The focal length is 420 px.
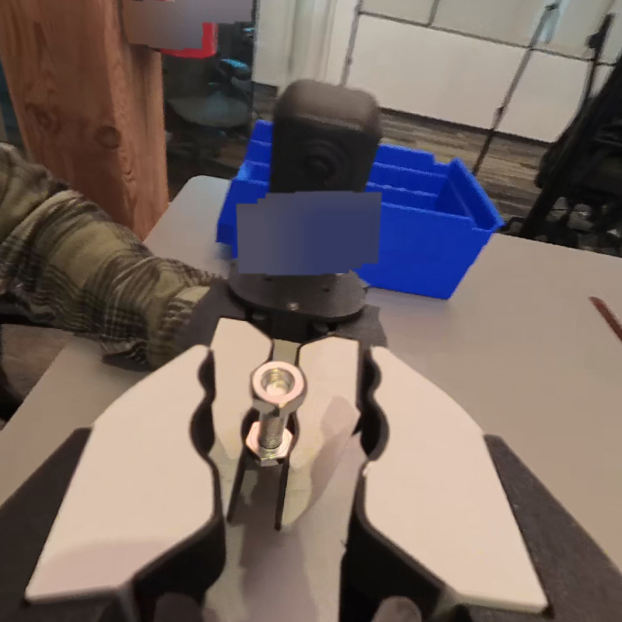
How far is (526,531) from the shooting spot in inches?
2.66

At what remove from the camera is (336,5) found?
4.27 meters

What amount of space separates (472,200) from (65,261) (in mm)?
450

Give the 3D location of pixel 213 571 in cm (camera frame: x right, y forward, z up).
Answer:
(-1.8, 6.8, -4.7)

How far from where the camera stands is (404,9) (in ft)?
14.50

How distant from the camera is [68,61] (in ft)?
2.11

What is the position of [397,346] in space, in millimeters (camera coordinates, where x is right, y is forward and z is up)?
(87, 438, -43)

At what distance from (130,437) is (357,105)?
0.16 metres

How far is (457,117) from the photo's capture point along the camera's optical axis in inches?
189.25

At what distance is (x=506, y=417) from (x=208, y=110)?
2275 mm

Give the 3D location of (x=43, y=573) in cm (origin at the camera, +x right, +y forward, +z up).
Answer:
(-4.0, 5.5, -3.9)

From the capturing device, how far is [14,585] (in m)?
0.05

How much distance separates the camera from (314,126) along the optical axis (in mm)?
184

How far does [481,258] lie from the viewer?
0.65 meters

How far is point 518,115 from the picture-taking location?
187.85 inches
